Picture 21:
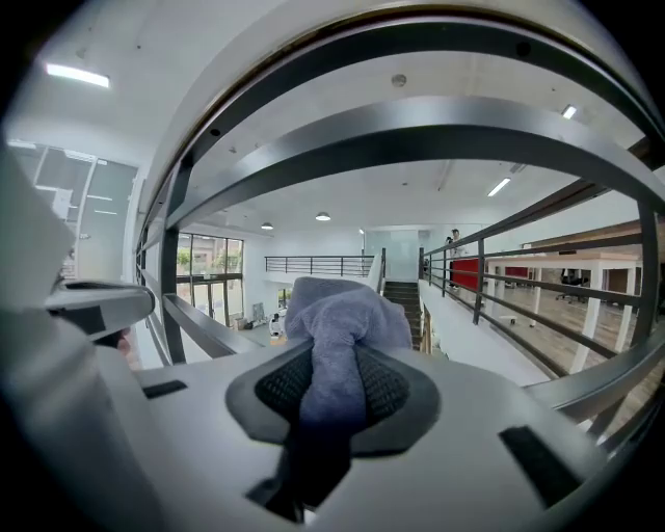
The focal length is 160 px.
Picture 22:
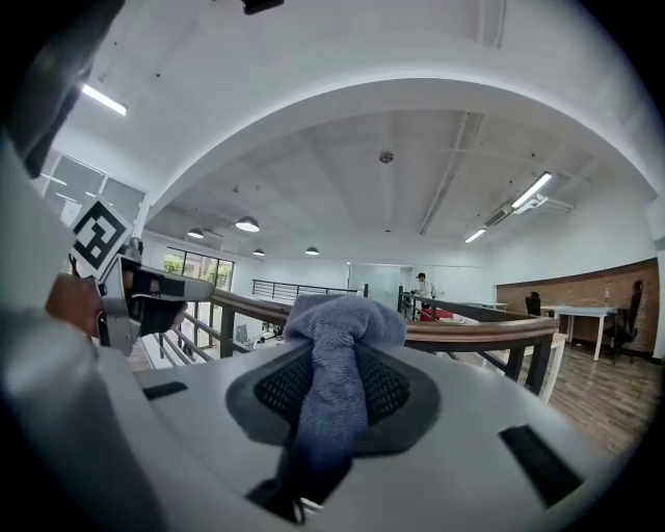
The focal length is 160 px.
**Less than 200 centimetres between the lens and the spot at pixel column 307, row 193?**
No.

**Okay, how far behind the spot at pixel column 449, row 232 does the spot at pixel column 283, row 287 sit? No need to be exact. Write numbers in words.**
Two hundred thirty-nine centimetres.

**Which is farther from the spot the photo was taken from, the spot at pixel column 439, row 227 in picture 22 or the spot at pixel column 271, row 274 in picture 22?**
The spot at pixel column 271, row 274 in picture 22.

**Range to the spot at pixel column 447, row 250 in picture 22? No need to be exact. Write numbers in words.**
Five hundred fifty-two centimetres.

